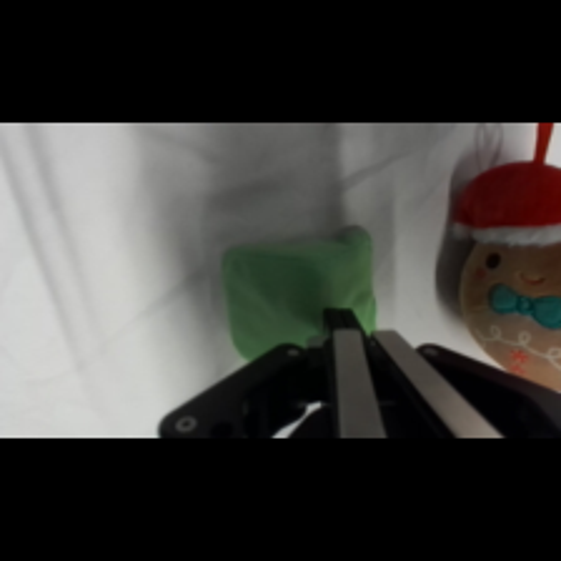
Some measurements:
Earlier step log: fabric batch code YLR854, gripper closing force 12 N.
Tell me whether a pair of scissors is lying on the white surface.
No, there are no scissors.
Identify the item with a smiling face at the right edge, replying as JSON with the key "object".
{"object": "plush gingerbread ornament"}
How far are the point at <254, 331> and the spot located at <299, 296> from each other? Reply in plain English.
Estimated: 1.6 inches.
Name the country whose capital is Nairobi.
Kenya
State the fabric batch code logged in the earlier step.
The fabric batch code was YLR854.
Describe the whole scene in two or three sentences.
A black and grey gripper reaches over a green piece of fabric lying on a wrinkled white sheet. To the right, partly out of view, is a brown festive decoration with a red hat and a teal bow tie. The picture is slightly blurry.
